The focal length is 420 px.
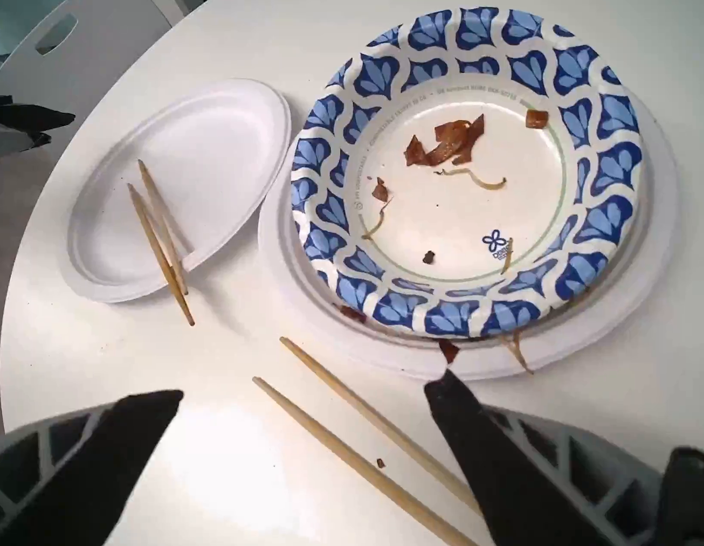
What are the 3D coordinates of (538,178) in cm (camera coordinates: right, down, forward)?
(10.5, -5.3, 23.8)

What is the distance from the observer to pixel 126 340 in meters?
0.303

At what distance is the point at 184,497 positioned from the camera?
22.9 centimetres

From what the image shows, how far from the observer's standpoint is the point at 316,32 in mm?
444

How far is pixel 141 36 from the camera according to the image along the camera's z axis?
0.948m

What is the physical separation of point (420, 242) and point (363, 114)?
0.088 meters

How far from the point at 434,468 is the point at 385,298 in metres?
0.087

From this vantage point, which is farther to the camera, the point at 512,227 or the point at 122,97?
the point at 122,97

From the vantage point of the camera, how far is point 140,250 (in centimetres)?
34.9

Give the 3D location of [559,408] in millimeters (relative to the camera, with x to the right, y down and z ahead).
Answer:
(101, 65, 201)

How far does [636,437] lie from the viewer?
0.184 metres

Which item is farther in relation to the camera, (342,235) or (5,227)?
(5,227)

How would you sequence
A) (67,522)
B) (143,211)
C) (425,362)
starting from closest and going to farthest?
(67,522) < (425,362) < (143,211)

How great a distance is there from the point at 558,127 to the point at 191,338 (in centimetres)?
26.6

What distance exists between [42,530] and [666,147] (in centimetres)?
30.9

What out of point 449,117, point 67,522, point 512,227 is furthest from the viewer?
point 449,117

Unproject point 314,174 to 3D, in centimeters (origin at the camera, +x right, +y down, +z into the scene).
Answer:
(-2.1, -6.0, 25.0)

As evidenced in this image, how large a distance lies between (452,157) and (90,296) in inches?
11.63

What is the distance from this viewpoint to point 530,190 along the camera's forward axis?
0.783 feet

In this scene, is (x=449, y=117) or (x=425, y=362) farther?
(x=449, y=117)

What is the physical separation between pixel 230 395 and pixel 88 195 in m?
0.301

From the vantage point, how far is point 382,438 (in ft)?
0.711

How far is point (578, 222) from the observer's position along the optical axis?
8.00 inches
